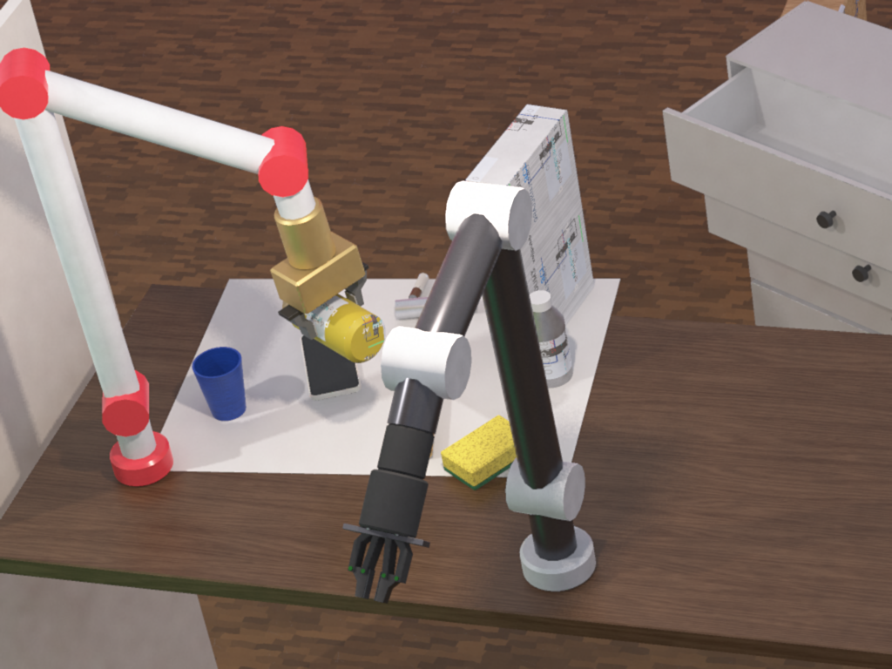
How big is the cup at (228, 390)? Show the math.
Physical span ≈ 9.7 cm
Edges: (210, 348), (239, 415)
Apparent span = √((239 - 210)² + (415 - 348)²) = 73 px
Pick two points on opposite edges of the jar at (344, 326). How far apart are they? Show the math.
Physical span ≈ 6.4 cm
Edges: (331, 349), (358, 305)
Apparent span = √((358 - 331)² + (349 - 305)²) = 52 px
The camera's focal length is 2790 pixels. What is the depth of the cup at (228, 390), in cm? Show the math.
Depth = focal length × physical span / apparent span = 2790 × 9.7 / 73 = 370.7 cm
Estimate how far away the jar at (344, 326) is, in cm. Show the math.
Depth = focal length × physical span / apparent span = 2790 × 6.4 / 52 = 343.4 cm
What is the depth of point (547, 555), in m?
3.310
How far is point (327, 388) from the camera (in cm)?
369.8
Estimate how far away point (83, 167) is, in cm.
598.3
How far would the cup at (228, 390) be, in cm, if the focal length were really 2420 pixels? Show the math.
Depth = focal length × physical span / apparent span = 2420 × 9.7 / 73 = 321.6 cm
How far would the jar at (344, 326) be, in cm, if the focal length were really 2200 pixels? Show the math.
Depth = focal length × physical span / apparent span = 2200 × 6.4 / 52 = 270.8 cm
